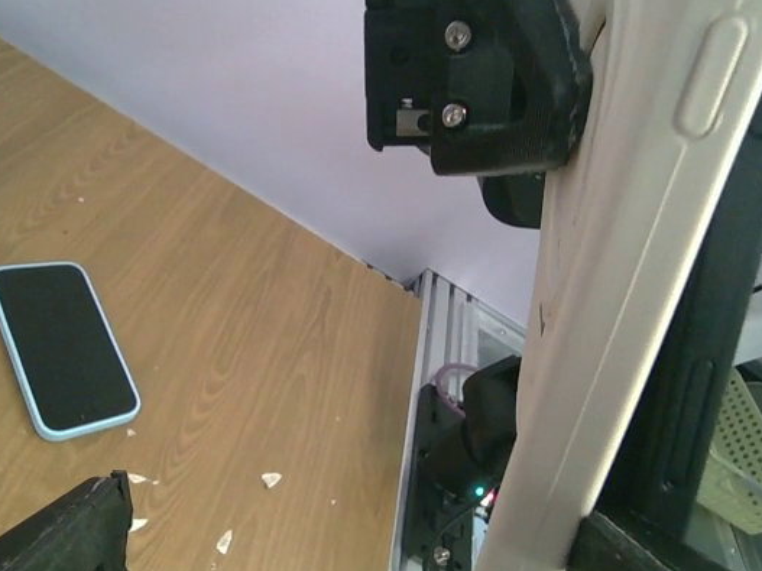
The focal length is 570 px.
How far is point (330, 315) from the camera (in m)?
0.63
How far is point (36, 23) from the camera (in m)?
0.67
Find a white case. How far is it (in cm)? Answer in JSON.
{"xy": [681, 28], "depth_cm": 6.3}
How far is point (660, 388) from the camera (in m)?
0.08
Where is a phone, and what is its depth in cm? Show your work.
Pixel: (77, 386)
Opposite edges: (12, 363), (108, 327)
Size in the image = √((108 - 12)² + (363 - 327)²) = 103 px
True size ≈ 7.6 cm
Distance from the camera = focal length · true size / size in the image = 570 · 7.6 / 103 = 42.1 cm
